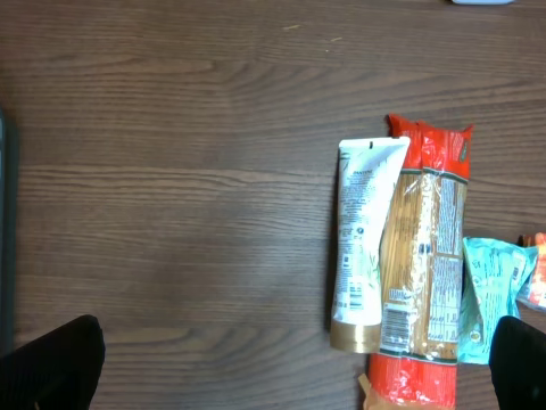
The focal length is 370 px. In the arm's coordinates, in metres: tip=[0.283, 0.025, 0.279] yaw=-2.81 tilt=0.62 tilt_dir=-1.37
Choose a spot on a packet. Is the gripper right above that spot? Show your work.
Packet: at (499, 262)
Going straight down, the gripper lands at: (263, 282)
Offset right in the image ~ 0.238 m
Offset up in the image ~ 0.022 m
Image right, in the arm's axes = (cos(yaw), sin(yaw)) = (cos(-2.81), sin(-2.81)) = (-0.946, -0.326)
Image up, in the arm's axes = (-sin(yaw), cos(yaw)) = (0.326, -0.946)
Move = offset right * image right + offset up * image up = 0.238 * (-0.946, -0.326) + 0.022 * (0.326, -0.946) = (-0.218, -0.098) m
New position = tip + move = (0.283, 0.025) + (-0.218, -0.098) = (0.065, -0.073) m
Distance to move = sqrt((-0.218)**2 + (-0.098)**2) = 0.239 m
Lined up (within 0.02 m)? 0.239 >= 0.02, so no
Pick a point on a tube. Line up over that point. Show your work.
Tube: at (371, 157)
Going straight down, the gripper lands at: (263, 282)
Offset right in the image ~ 0.106 m
Offset up in the image ~ 0.125 m
Image right, in the arm's axes = (cos(yaw), sin(yaw)) = (cos(-2.81), sin(-2.81)) = (-0.946, -0.326)
Image up, in the arm's axes = (-sin(yaw), cos(yaw)) = (0.326, -0.946)
Move = offset right * image right + offset up * image up = 0.106 * (-0.946, -0.326) + 0.125 * (0.326, -0.946) = (-0.060, -0.153) m
New position = tip + move = (0.283, 0.025) + (-0.060, -0.153) = (0.223, -0.128) m
Distance to move = sqrt((-0.060)**2 + (-0.153)**2) = 0.164 m
Lined up before the move (within 0.02 m)? 0.164 >= 0.02, so no
